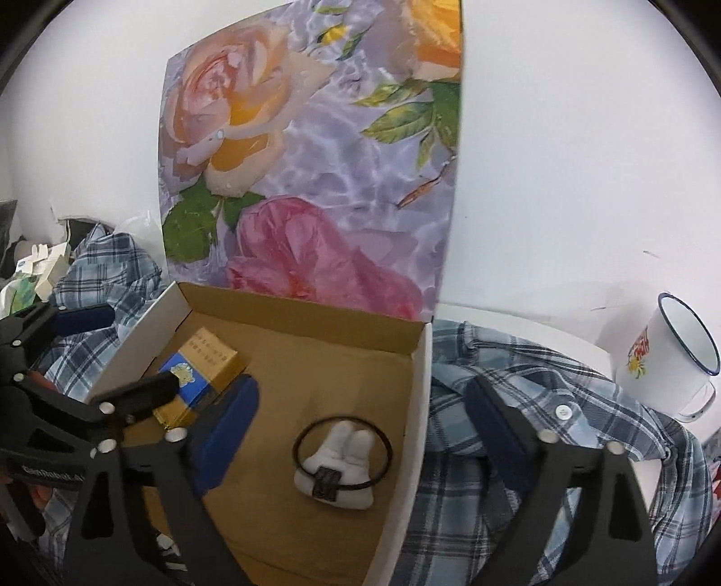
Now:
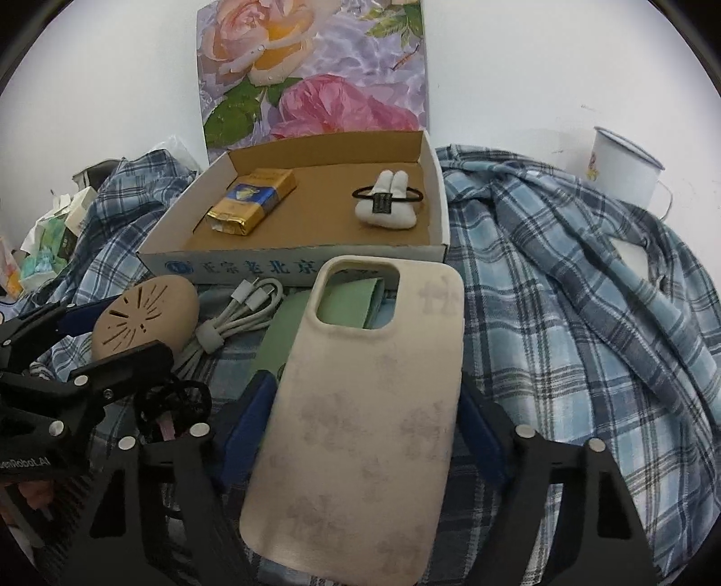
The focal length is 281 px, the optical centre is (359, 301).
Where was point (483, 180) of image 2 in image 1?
hidden
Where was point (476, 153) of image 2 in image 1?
[496, 345]
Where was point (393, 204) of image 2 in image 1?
[340, 492]
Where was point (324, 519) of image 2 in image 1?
out of view
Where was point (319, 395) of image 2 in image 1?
out of view
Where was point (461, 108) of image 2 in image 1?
[493, 253]
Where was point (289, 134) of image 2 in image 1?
[248, 274]
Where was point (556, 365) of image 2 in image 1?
out of view
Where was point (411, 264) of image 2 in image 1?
out of view
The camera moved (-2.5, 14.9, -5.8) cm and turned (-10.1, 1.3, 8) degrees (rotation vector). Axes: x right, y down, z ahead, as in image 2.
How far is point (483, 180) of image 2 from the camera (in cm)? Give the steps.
Match in image 1: hidden, so can't triangulate
Depth by eye ~ 22.1 cm
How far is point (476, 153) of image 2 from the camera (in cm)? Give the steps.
Match in image 1: (496, 345)
Lens distortion: too large to triangulate
Depth by eye ~ 26.0 cm
